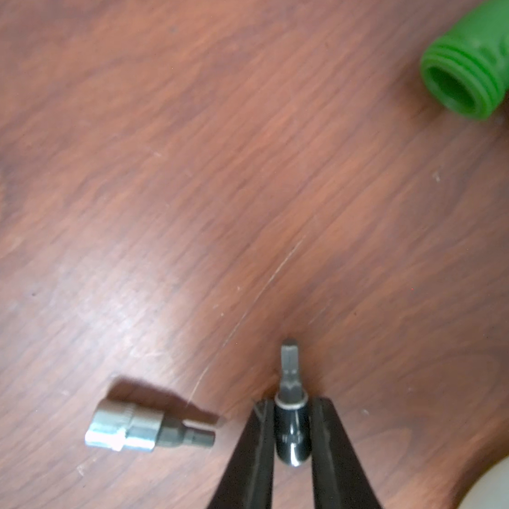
measured fingertip distance to the black collar at (292, 431) - 1 centimetre.
